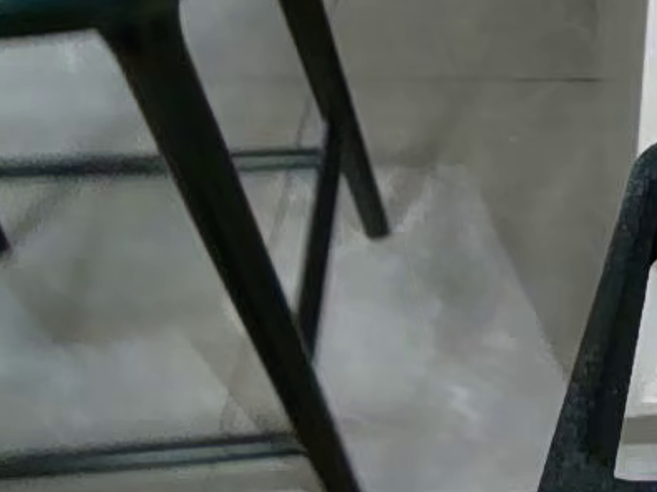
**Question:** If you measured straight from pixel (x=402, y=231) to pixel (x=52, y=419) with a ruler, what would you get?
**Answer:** 39cm

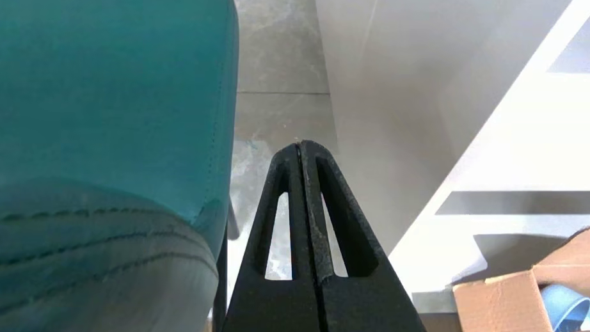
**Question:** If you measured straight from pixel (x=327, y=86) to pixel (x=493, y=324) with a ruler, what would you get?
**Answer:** 71cm

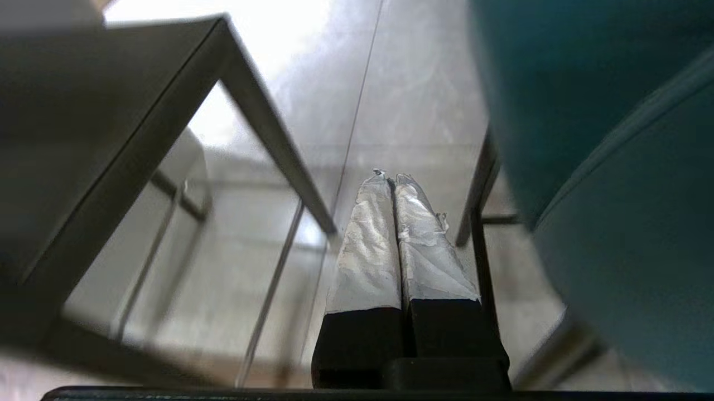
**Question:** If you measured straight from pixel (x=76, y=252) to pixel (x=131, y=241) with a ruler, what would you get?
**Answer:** 75cm

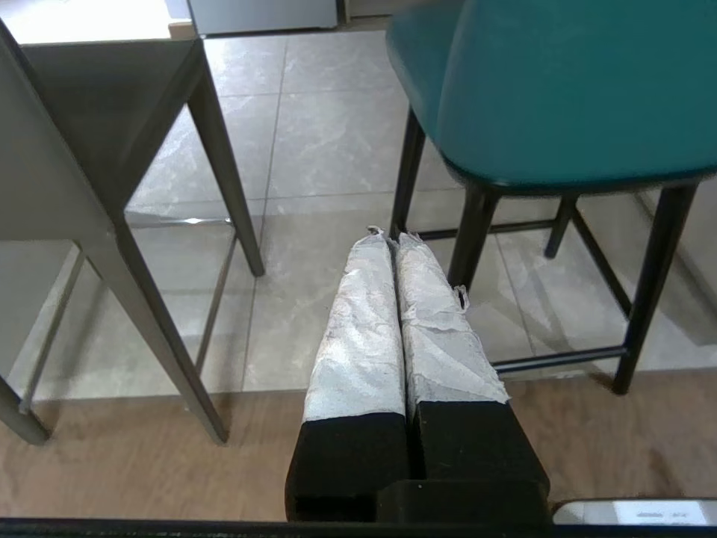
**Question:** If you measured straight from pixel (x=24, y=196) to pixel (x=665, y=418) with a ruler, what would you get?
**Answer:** 108cm

